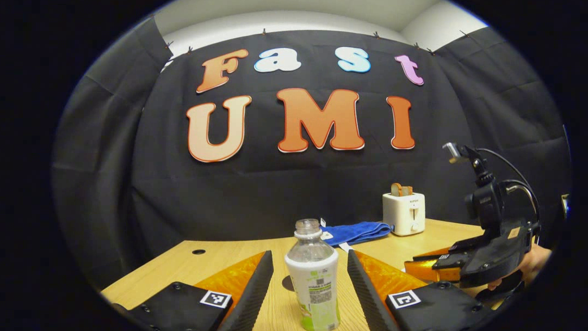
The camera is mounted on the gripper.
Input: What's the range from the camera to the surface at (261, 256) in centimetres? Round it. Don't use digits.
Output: Twelve centimetres
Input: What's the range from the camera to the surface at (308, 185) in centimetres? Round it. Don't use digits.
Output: Sixty-nine centimetres
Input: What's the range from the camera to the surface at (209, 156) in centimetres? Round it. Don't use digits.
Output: Sixty-six centimetres
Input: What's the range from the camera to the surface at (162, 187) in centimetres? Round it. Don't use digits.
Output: Sixty-three centimetres
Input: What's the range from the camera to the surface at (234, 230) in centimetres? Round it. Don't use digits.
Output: Sixty-six centimetres
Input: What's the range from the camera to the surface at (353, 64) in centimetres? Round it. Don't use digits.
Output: Seventy-four centimetres
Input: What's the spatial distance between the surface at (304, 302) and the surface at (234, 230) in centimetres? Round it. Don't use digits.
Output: Fifty-eight centimetres
